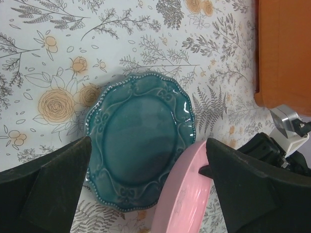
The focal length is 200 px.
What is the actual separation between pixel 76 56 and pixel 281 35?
432mm

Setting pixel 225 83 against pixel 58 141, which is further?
pixel 225 83

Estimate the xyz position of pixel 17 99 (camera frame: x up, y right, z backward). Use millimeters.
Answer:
(18, -143, -198)

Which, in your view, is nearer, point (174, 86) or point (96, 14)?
point (96, 14)

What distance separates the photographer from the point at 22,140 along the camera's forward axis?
20.4cm

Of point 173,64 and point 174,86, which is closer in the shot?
point 174,86

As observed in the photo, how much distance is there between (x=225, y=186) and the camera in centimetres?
11.2

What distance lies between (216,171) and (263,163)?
37 millimetres

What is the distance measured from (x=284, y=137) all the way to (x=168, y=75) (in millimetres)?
209

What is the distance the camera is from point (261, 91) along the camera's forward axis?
19.74 inches

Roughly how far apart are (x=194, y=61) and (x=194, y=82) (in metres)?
0.039

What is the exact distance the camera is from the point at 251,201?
3.34 inches

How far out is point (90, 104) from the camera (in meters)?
0.247

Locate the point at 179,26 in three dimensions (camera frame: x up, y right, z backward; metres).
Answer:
(0.151, 0.041, -0.330)

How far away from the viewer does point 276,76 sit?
1.510ft

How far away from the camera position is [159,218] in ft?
0.689

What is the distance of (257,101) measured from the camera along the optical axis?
1.722 feet
